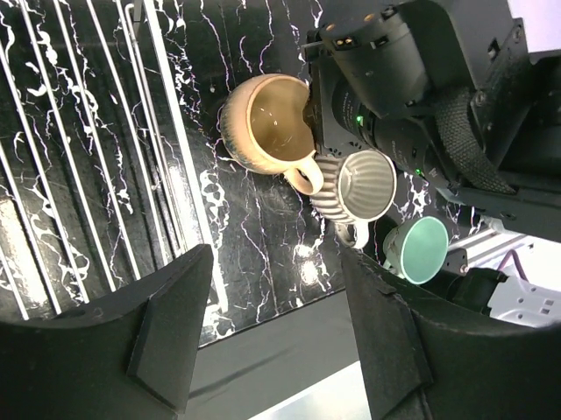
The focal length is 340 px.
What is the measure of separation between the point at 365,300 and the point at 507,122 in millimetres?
115

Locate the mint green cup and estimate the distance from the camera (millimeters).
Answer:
(419,250), 493 millimeters

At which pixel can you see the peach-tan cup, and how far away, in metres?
(267, 123), 0.389 metres

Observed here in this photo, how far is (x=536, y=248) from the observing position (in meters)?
0.700

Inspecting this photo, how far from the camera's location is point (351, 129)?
0.827 ft

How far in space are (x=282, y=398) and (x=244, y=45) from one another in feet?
1.489

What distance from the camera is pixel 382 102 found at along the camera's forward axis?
16.8 centimetres

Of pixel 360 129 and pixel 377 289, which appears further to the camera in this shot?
pixel 360 129

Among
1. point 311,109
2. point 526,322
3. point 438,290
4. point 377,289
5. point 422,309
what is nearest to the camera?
point 422,309

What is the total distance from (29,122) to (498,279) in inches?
21.26

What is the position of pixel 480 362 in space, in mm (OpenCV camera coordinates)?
(30, 23, 51)

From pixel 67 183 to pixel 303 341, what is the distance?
34.4 centimetres

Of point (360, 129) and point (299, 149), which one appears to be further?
point (299, 149)

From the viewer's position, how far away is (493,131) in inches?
6.04

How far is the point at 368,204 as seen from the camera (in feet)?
1.384

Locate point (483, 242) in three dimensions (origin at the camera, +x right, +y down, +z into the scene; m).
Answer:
(0.372, 0.055, 0.625)

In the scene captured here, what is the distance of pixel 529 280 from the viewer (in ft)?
2.321

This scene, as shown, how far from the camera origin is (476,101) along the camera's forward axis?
0.143 metres

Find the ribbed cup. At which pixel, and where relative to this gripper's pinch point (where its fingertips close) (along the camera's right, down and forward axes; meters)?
(364, 185), offset (0.107, -0.054, 0.285)

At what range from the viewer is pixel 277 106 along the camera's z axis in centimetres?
36.9
